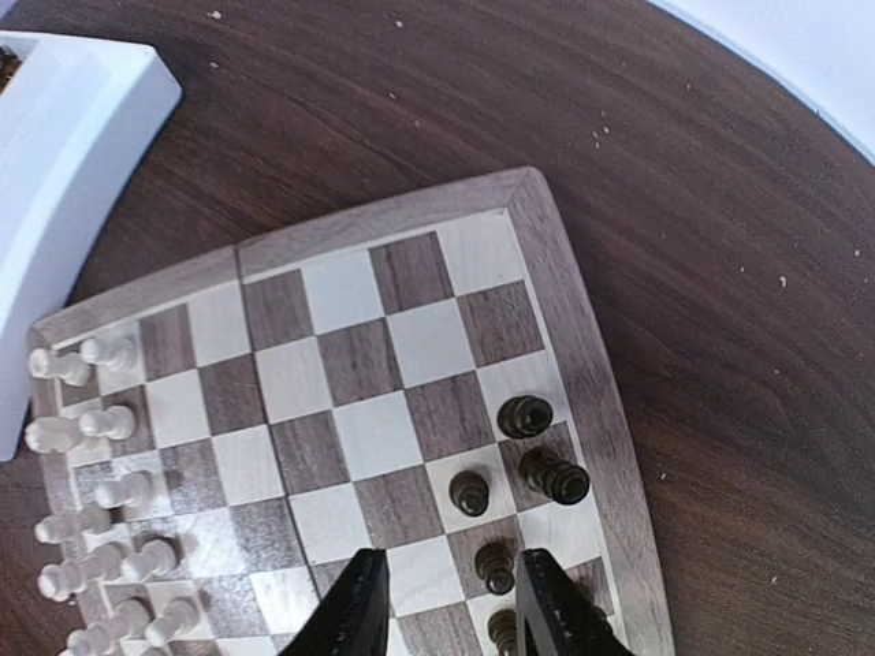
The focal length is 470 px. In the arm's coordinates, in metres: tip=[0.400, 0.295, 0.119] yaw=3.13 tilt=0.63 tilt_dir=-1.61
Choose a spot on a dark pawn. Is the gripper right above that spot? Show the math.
Dark pawn: at (551, 474)
Going straight down, the gripper lands at: (447, 509)
Gap right in the image ≈ 0.033 m
Gap up in the image ≈ 0.016 m
Image right, in the arm's axes = (cos(yaw), sin(yaw)) = (cos(3.13), sin(3.13)) = (-1.000, 0.012)
Image up, in the arm's axes = (-sin(yaw), cos(yaw)) = (-0.012, -1.000)
Move = gap right × image right + gap up × image up = 0.033 × (-1.000, 0.012) + 0.016 × (-0.012, -1.000) = (-0.033, -0.016) m
Target = tip + move = (0.400, 0.295) + (-0.033, -0.016) = (0.367, 0.279) m
Distance to move = √((-0.033)² + (-0.016)²) = 0.037 m
Lined up (within 0.02 m)? 0.037 ≥ 0.02, so no
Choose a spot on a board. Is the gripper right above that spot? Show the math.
Board: at (330, 365)
Going straight down, the gripper lands at: (447, 509)
Gap right in the image ≈ -0.047 m
Gap up in the image ≈ 0.058 m
Image right, in the arm's axes = (cos(yaw), sin(yaw)) = (cos(3.13), sin(3.13)) = (-1.000, 0.012)
Image up, in the arm's axes = (-sin(yaw), cos(yaw)) = (-0.012, -1.000)
Move = gap right × image right + gap up × image up = -0.047 × (-1.000, 0.012) + 0.058 × (-0.012, -1.000) = (0.046, -0.059) m
Target = tip + move = (0.400, 0.295) + (0.046, -0.059) = (0.446, 0.236) m
Distance to move = √(0.046² + (-0.059)²) = 0.075 m
Lined up (within 0.02 m)? 0.075 ≥ 0.02, so no
